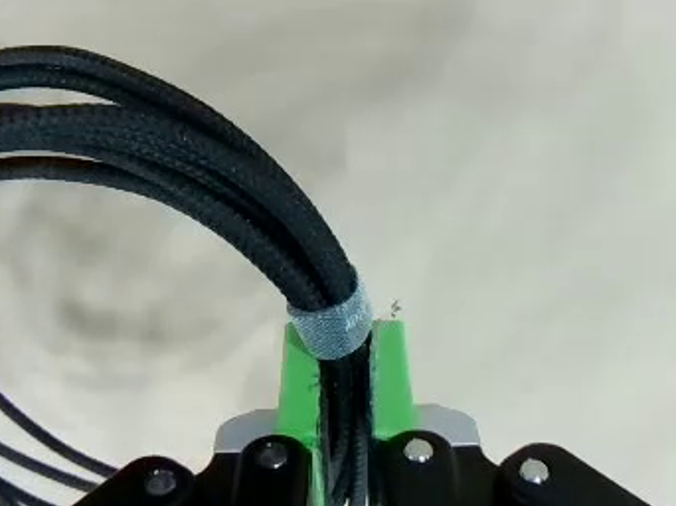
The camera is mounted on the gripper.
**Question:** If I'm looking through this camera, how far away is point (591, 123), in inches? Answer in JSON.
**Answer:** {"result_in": 8.1}

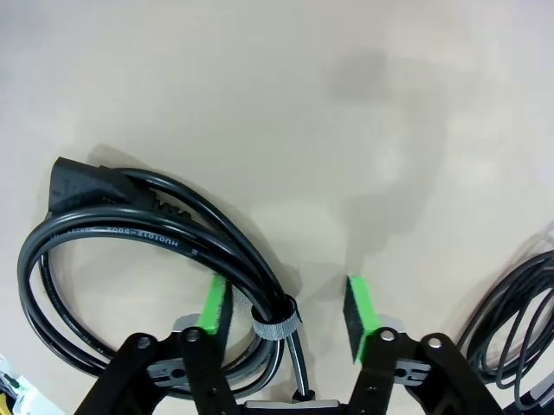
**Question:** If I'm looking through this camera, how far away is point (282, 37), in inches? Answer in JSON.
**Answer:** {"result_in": 4.3}

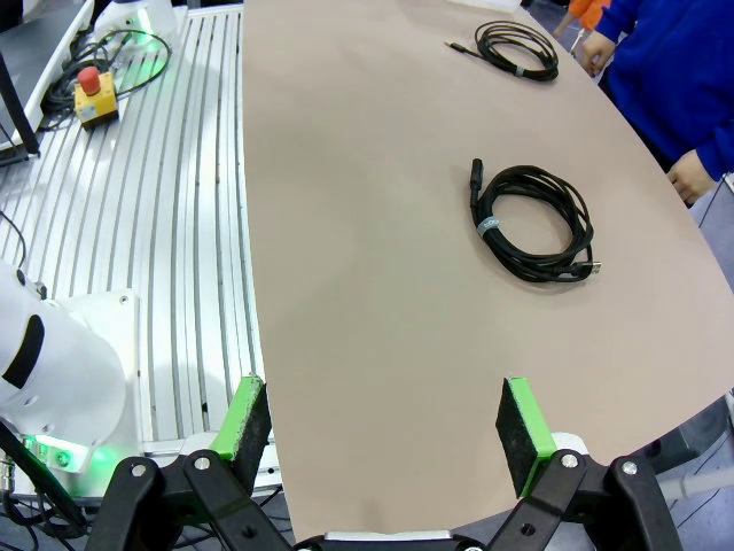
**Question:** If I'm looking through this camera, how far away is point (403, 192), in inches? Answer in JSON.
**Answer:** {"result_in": 15.6}

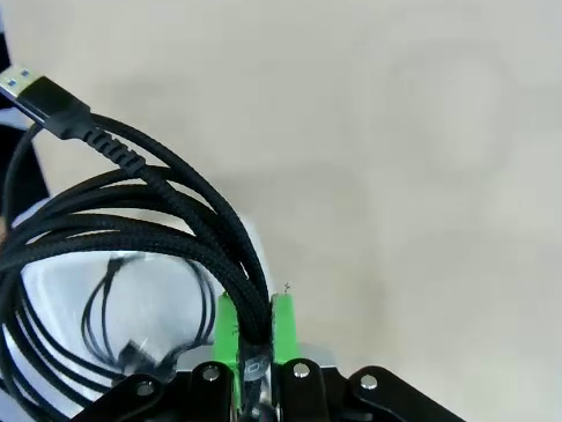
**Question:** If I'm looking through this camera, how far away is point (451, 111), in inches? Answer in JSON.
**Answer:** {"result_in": 12.8}

